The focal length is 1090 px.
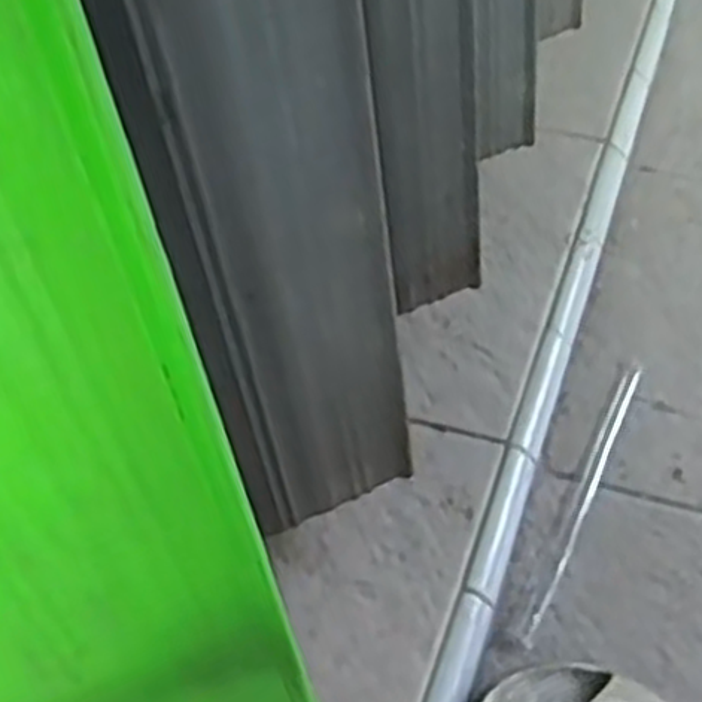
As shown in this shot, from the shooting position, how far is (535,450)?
26.59 inches

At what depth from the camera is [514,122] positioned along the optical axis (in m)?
0.748

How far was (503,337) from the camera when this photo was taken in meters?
0.718

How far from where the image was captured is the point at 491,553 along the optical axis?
2.082ft

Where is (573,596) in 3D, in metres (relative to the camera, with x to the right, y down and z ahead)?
(0.127, 0.140, 0.619)

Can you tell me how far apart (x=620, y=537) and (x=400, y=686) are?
160 mm

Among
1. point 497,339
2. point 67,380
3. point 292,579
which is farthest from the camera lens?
point 497,339

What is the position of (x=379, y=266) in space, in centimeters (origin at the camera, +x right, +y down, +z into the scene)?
(1.3, -3.8, 48.1)

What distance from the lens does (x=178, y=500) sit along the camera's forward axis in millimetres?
361

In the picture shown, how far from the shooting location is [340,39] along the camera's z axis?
390 mm

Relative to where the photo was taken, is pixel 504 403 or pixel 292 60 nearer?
pixel 292 60

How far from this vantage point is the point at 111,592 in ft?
1.268

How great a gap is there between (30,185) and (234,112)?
153mm

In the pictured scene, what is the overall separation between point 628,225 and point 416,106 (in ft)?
0.930

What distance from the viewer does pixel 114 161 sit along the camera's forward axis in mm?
257

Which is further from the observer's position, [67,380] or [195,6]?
[195,6]

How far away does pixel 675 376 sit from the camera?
2.309ft

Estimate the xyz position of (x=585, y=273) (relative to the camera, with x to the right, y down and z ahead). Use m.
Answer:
(0.167, -0.055, 0.762)

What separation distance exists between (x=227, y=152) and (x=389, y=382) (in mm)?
174

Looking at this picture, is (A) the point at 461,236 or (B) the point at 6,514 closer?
(B) the point at 6,514

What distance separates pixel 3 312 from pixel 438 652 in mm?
378

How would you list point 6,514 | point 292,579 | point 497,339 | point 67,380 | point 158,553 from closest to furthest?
point 67,380 < point 6,514 < point 158,553 < point 292,579 < point 497,339

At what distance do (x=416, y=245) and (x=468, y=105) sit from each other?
9.9 cm
